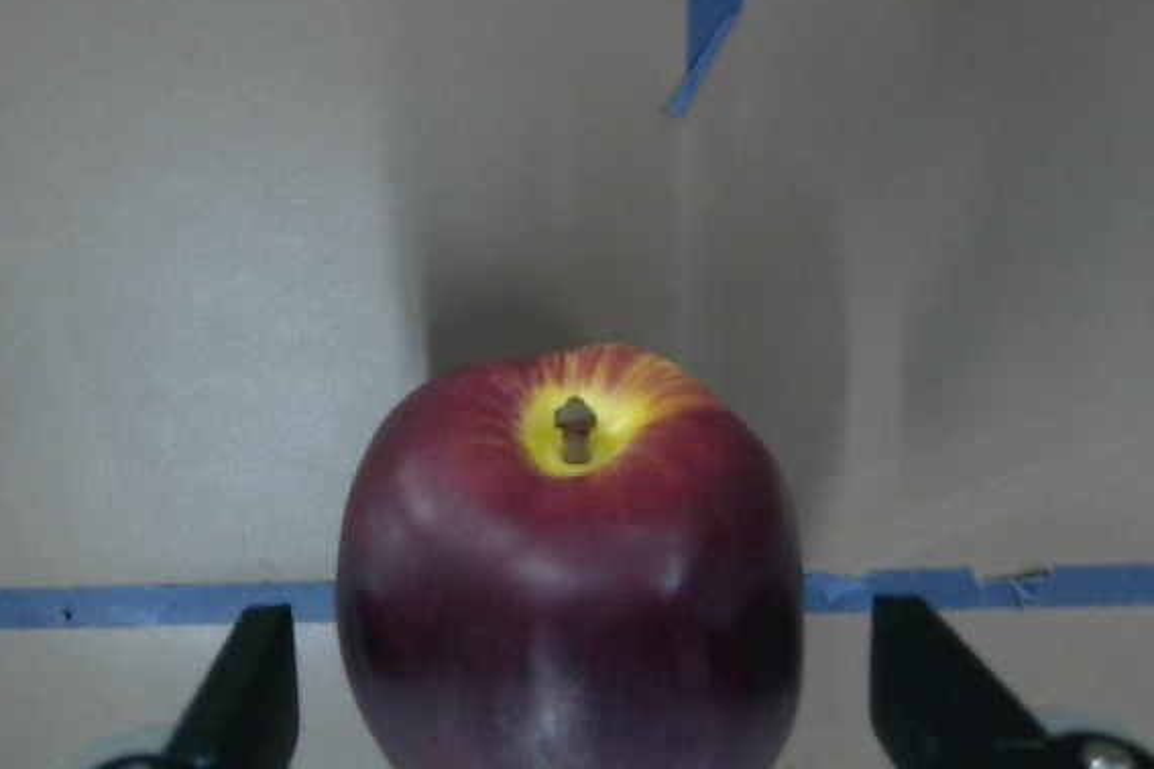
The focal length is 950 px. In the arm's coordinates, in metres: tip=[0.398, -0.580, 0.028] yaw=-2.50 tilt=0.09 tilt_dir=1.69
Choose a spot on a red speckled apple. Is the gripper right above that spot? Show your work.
Red speckled apple: pixel (568, 584)
Going straight down, the gripper lands at: (576, 621)
Offset right in the picture ~ -0.002 m
Offset up in the picture ~ 0.021 m
Picture right, in the arm's axes = (cos(yaw), sin(yaw)) = (cos(-2.50), sin(-2.50)) = (-0.801, -0.598)
Picture up, in the arm's axes = (-sin(yaw), cos(yaw)) = (0.598, -0.801)
Move = offset right * picture right + offset up * picture up = -0.002 * (-0.801, -0.598) + 0.021 * (0.598, -0.801) = (0.014, -0.016) m
Goal = tip + move = (0.398, -0.580) + (0.014, -0.016) = (0.412, -0.596) m
Length of the move = sqrt(0.014**2 + (-0.016)**2) = 0.021 m
Lined up (within 0.02 m)? 0.021 >= 0.02, so no
